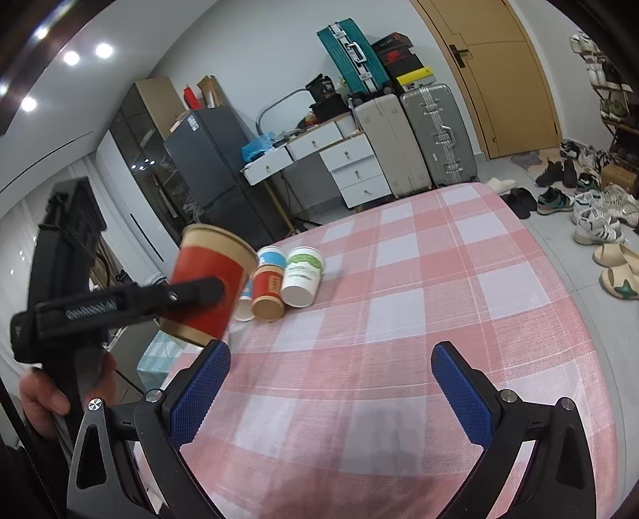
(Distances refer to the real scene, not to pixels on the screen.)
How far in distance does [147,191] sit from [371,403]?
11.150 ft

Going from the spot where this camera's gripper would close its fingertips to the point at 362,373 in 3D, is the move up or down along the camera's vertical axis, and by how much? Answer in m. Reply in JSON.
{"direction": "down", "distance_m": 0.074}

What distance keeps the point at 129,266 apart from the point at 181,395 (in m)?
3.858

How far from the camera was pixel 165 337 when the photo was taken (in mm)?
860

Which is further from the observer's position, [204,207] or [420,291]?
[204,207]

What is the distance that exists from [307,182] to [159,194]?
1.868 meters

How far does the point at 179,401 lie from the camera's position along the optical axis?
63mm

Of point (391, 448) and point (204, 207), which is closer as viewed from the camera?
point (391, 448)

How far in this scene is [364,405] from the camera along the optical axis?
224 millimetres

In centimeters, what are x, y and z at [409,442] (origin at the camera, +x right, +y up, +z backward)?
(7.1, -14.8, -17.2)

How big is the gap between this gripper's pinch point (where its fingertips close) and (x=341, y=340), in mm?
191

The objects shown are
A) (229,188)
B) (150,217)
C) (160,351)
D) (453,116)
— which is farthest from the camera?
(150,217)

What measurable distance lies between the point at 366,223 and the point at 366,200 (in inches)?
53.42

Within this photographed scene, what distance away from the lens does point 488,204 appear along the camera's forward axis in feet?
1.272

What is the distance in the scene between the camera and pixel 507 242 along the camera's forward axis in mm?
291

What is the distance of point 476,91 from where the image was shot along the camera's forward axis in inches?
53.71

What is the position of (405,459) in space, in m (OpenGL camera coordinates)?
(0.066, -0.159, -0.159)

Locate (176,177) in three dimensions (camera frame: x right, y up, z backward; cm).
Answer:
(-170.4, 108.1, -217.4)

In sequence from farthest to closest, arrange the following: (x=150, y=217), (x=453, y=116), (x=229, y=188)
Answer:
(x=150, y=217), (x=229, y=188), (x=453, y=116)

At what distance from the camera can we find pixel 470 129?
1627mm

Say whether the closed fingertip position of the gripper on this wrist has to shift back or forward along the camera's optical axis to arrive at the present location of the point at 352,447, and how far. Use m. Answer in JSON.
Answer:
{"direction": "forward", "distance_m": 0.061}

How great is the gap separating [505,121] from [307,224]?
2.204m

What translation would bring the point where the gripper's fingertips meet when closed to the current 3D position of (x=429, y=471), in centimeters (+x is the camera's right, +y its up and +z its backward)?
(8.2, -12.6, -1.1)

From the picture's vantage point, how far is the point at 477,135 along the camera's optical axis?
5.354ft

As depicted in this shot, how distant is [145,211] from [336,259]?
332.6 cm

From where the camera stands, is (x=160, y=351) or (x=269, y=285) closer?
(x=269, y=285)

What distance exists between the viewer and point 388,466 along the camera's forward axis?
0.526ft
